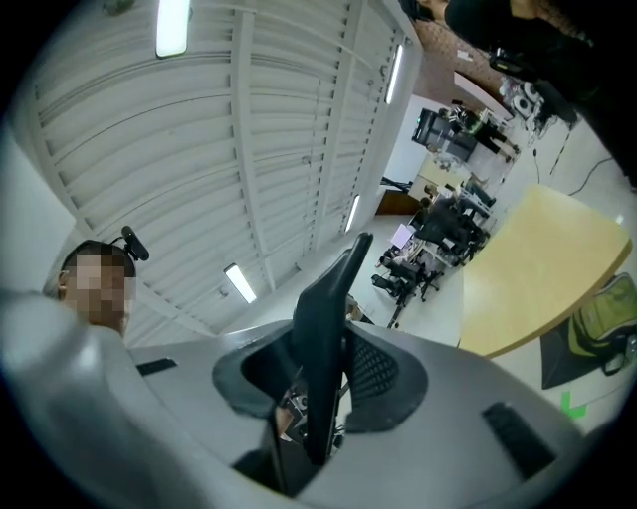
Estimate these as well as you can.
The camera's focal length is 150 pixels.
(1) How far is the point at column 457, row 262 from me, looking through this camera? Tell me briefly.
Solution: Estimated at 209 centimetres.
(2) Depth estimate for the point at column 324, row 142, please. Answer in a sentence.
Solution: It's about 223 centimetres away.
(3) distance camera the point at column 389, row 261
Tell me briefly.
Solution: Looks like 279 centimetres.
